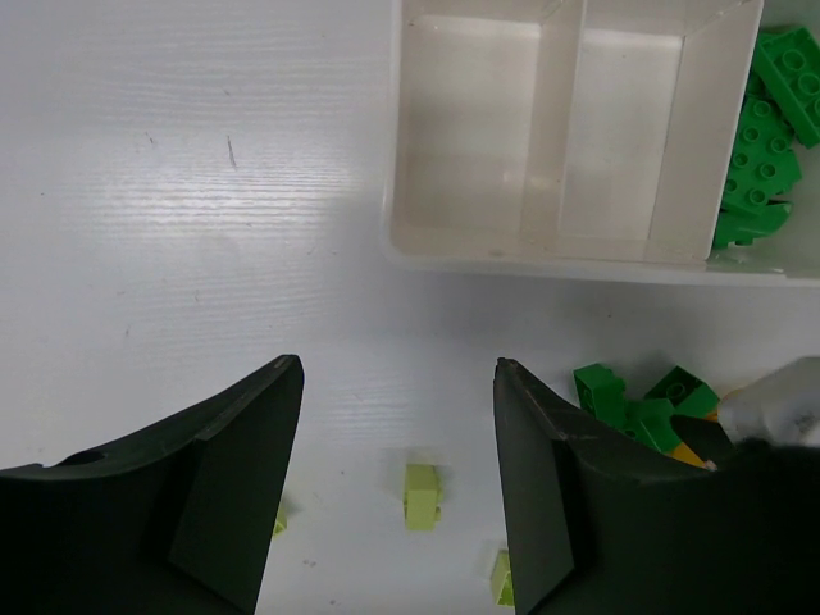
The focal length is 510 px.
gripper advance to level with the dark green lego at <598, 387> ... 8.7 cm.
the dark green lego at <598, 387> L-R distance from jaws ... 12.7 cm to the right.
